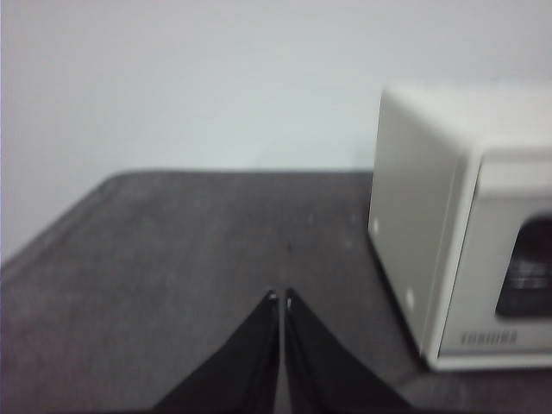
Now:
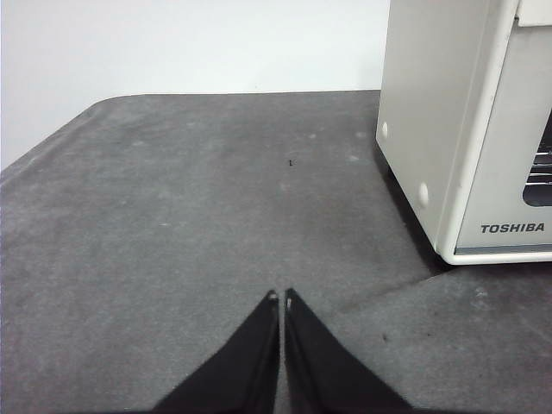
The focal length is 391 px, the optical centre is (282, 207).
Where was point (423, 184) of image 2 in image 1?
[409, 290]
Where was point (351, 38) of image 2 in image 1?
[346, 126]
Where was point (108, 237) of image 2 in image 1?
[118, 325]
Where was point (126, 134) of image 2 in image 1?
[136, 213]
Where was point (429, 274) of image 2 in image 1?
[417, 372]
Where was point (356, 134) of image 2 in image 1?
[350, 219]
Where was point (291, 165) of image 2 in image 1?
[291, 249]
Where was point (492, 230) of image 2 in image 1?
[470, 339]
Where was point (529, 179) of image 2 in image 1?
[499, 298]
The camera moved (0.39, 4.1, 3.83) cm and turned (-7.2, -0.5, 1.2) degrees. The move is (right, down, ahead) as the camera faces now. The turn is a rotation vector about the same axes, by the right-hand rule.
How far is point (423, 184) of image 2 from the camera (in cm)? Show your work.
In image 1: (409, 290)
Lens distortion: small
With the camera's turn undone = (409, 290) rotated by (7.2, 0.5, -1.2) degrees = (412, 237)
Parallax in y = 237 - 184 = 53 px
Pixels from centre = 237 - 207 = 30 px
Depth = (focal length × move down - pixels from centre × move ahead) / parallax = (391 × 4.1 - 30 × 3.83) / 53 = (1603.1 - 114.9) / 53 = 1488.2 / 53 = 28.1 cm
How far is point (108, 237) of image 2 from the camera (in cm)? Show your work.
In image 1: (118, 325)
Lens distortion: small
With the camera's turn undone = (118, 325) rotated by (7.2, 0.5, -1.2) degrees = (129, 276)
Parallax in y = 276 - 237 = 39 px
Pixels from centre = 276 - 207 = 69 px
Depth = (focal length × move down - pixels from centre × move ahead) / parallax = (391 × 4.1 - 69 × 3.83) / 39 = (1603.1 - 264.27) / 39 = 1338.83 / 39 = 34.3 cm
